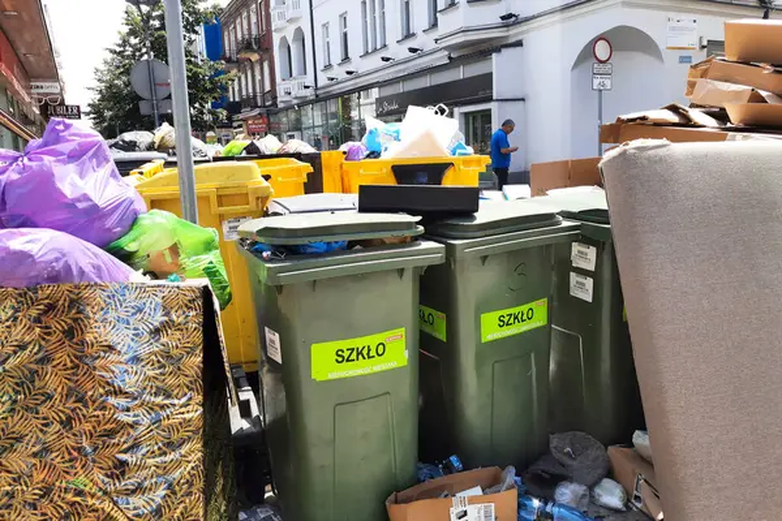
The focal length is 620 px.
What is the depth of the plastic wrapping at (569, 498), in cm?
243.8
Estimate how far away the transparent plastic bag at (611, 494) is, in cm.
246.3
